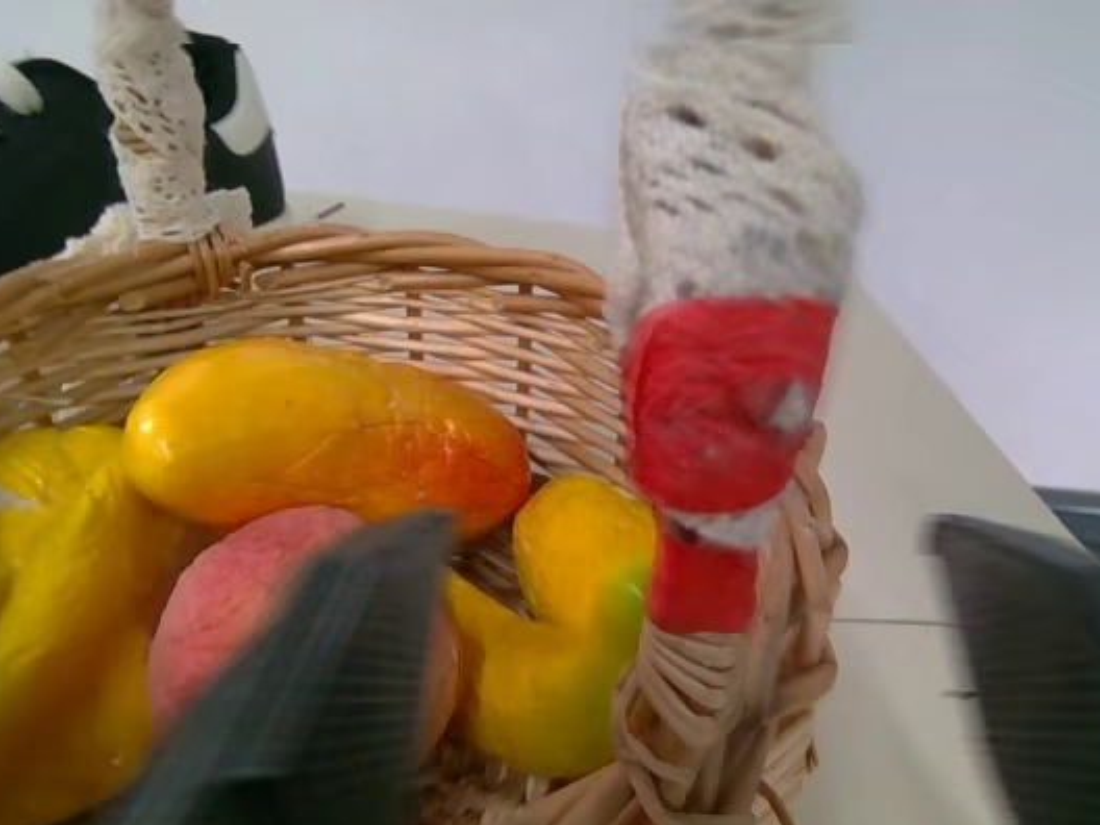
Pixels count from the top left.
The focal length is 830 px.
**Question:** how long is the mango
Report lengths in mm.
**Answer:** 97 millimeters.

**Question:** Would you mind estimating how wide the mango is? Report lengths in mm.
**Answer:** 39 millimeters.

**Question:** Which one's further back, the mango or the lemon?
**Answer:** The mango.

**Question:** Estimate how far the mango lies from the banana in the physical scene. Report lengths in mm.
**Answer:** 71 millimeters.

